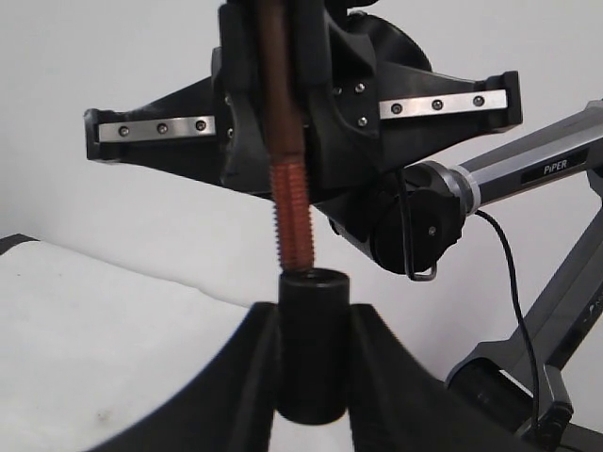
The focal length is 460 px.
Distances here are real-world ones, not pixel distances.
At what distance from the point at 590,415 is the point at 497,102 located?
756mm

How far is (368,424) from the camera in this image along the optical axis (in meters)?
0.086

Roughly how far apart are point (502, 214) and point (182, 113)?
58.2 cm

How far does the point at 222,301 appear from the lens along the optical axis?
30.50 inches

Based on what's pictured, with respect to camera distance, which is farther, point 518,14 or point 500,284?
point 500,284

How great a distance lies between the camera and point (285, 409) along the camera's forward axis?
0.107m

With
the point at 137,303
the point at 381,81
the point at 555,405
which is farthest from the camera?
the point at 137,303

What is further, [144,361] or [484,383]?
[144,361]

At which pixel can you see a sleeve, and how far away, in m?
(313, 320), 0.104 m

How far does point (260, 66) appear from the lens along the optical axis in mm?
108

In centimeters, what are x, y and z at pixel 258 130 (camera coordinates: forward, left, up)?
(13.1, 1.2, 2.1)

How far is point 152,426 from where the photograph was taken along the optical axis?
6.5 centimetres

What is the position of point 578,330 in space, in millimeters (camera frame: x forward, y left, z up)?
(441, -260, -117)

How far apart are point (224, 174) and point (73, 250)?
71.8cm

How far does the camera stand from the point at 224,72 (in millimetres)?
108

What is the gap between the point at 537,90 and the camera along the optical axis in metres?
0.586

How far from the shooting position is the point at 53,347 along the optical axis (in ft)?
1.770

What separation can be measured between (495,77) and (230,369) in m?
0.138
